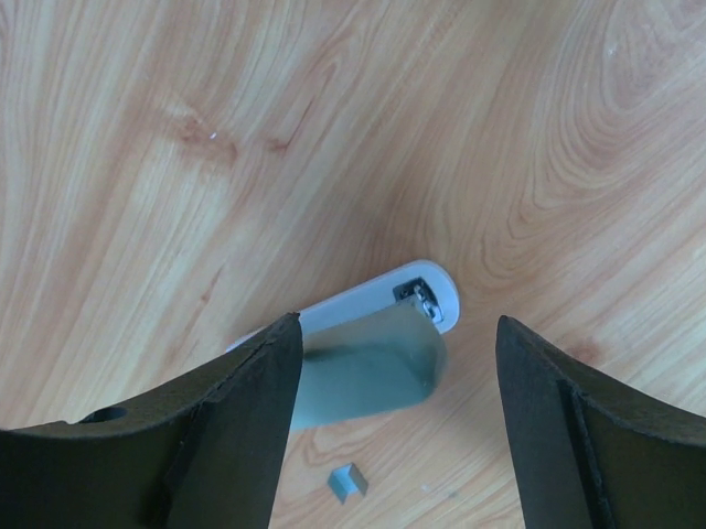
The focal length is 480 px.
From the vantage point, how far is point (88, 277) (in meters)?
0.23

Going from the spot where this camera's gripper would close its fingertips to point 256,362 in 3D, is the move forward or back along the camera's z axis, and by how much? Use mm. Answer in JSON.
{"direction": "back", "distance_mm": 45}

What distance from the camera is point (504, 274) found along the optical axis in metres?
0.18

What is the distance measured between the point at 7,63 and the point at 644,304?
0.27 meters

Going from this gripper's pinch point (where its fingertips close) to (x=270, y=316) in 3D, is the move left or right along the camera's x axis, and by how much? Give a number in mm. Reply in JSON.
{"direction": "left", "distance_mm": 49}

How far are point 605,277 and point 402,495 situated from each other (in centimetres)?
13.7

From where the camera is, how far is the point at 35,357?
25.8 centimetres

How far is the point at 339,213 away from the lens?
187 millimetres

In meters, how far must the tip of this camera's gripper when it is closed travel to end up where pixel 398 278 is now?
0.04

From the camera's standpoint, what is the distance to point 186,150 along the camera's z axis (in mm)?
198

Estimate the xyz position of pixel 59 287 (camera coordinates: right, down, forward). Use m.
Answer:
(-0.138, 0.011, 0.239)

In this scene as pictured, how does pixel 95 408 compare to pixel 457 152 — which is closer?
pixel 457 152

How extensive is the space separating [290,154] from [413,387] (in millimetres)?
100

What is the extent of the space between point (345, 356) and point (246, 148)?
9.5 cm

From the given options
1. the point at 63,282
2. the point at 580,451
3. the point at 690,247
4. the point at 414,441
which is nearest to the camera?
the point at 580,451

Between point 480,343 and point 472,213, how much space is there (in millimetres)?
53

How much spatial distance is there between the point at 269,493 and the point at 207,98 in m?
0.14

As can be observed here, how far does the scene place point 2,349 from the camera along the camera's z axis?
0.26m

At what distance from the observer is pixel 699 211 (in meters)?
0.15

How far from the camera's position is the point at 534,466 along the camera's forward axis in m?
0.10

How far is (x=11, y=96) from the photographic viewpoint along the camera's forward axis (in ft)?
0.70

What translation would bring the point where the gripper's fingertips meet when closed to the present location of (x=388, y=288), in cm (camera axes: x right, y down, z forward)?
(0.0, -1.0, 3.3)

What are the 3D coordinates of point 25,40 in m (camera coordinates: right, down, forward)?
(-0.129, -0.089, 0.203)

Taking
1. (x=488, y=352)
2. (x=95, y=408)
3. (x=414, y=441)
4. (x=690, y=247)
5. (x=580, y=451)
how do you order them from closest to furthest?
(x=580, y=451) < (x=690, y=247) < (x=488, y=352) < (x=414, y=441) < (x=95, y=408)

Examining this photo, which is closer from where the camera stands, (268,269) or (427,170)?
(427,170)

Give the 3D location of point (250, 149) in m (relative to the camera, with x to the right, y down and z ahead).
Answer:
(-0.039, -0.045, 0.189)

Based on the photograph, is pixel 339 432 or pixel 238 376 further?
pixel 339 432
